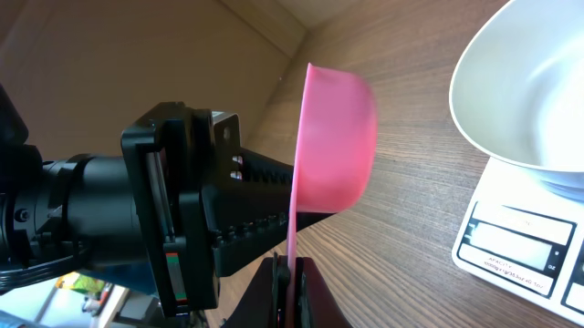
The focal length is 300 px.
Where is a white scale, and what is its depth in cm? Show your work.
Location: (517, 245)
Edges: (512, 292), (558, 196)
Size in pixels = sqrt((558 - 512)**2 + (292 - 196)**2) = 106 px
True size ~ 7.8 cm
Distance from the camera = focal length * true size / size in pixels = 300 * 7.8 / 106 = 22.1 cm
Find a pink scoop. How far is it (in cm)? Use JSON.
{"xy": [338, 128], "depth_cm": 10.8}
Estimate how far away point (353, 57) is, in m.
0.607
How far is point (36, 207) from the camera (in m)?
0.127
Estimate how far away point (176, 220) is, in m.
0.129
